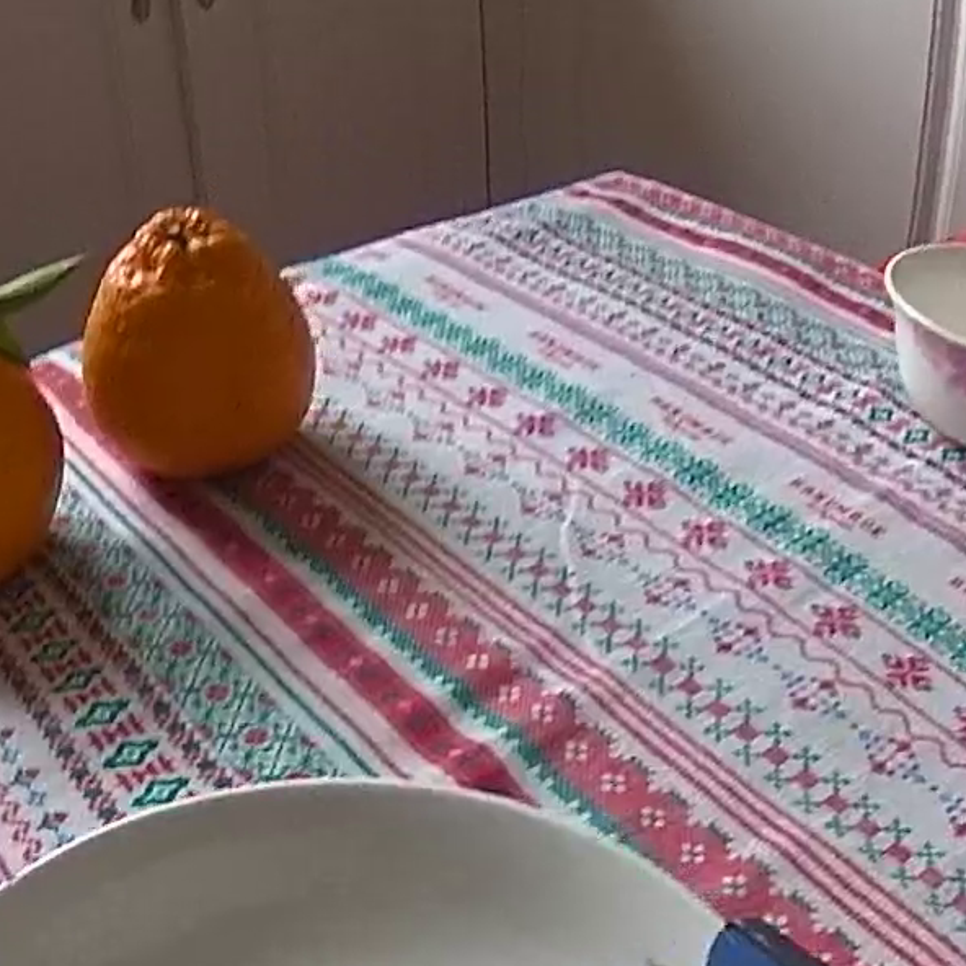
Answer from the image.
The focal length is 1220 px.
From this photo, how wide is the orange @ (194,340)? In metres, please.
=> The span of the orange @ (194,340) from edge to edge is 0.085 m.
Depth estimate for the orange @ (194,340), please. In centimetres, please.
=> The estimated depth of the orange @ (194,340) from the camera is 38.2 cm.
